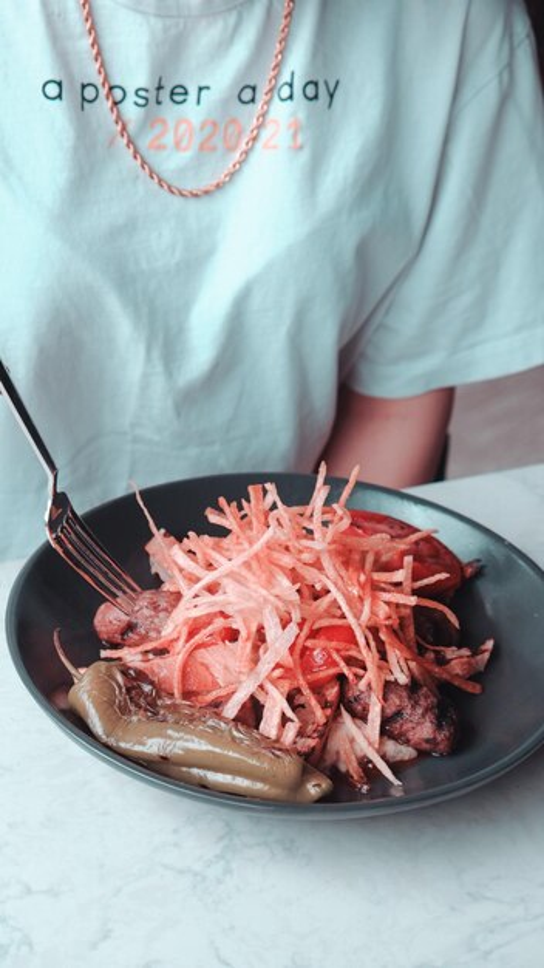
Query: What would a ruler say the fork tine seen at (x=93, y=562) is, lengthwise (millimetres)?
Result: 48 millimetres
Query: Check whether the width of the cooked meat piece seen at (x=410, y=715) is under 40 millimetres. Answer yes or no.
Result: yes
Query: From end to end, how long is the sliced tomato seen at (x=421, y=551) (millimetres)?
Result: 60 millimetres
